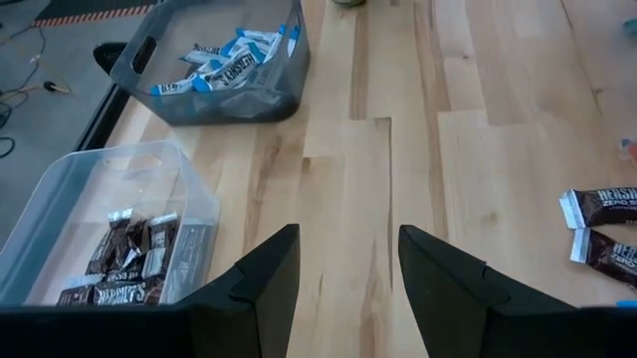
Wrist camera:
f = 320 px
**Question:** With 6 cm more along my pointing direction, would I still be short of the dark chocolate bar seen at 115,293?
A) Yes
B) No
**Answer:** A

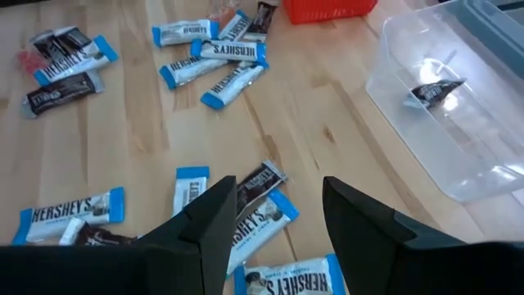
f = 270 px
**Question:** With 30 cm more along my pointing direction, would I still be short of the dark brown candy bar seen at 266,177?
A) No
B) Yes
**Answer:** A

